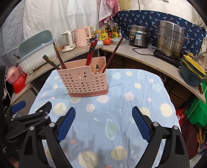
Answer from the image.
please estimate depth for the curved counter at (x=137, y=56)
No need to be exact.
Looks like 58 centimeters.
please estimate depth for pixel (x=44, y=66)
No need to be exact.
Looks like 53 centimeters.
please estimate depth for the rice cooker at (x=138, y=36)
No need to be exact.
Looks like 68 centimeters.
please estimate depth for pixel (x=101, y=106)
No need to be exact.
Looks like 31 centimeters.
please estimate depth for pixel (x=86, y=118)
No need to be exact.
Looks like 27 centimeters.
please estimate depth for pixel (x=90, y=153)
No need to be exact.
Looks like 18 centimeters.
